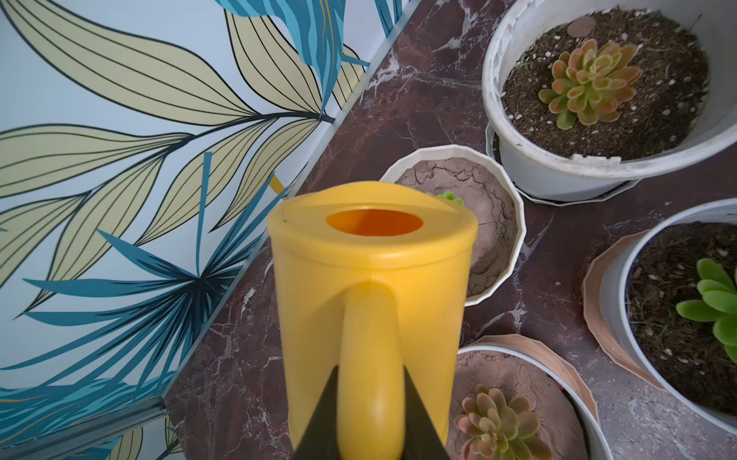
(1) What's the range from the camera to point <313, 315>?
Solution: The camera is 9.1cm from point <313, 315>.
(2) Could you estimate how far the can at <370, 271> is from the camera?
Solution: Depth: 8.1cm.
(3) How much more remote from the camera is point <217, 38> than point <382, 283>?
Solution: Depth difference is 21.4cm.
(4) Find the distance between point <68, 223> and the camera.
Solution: The depth is 29.1cm.
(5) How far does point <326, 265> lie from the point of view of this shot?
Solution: About 8.3cm from the camera.
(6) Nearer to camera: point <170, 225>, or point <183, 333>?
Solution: Closer: point <170, 225>
